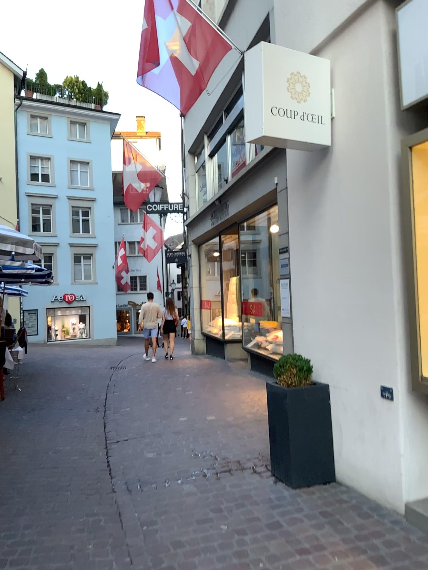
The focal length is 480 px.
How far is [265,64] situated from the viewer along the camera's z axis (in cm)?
312

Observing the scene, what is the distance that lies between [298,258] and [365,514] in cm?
188

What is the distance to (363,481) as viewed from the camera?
10.4ft

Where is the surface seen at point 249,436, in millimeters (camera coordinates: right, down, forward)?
(347, 1496, 4520)

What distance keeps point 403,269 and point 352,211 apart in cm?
59

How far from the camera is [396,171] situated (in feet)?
9.37

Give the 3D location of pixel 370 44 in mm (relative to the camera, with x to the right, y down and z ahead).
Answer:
(980, -1464, 2977)

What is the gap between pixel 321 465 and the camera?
3453 millimetres

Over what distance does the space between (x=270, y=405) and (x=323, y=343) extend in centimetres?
61

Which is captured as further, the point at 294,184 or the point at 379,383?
the point at 294,184

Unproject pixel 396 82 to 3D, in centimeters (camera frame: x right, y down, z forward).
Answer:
(110, -117, 284)

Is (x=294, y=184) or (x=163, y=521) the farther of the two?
(x=294, y=184)

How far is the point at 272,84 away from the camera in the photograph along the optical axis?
312 cm

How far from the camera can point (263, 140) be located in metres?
3.18

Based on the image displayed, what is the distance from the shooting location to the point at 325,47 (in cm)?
345

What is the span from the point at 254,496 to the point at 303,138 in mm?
2493

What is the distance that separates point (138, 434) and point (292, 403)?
6.62 feet

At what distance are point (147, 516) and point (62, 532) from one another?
20.4 inches

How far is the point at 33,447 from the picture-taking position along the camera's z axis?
14.6 feet

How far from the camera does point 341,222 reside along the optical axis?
3.32 metres
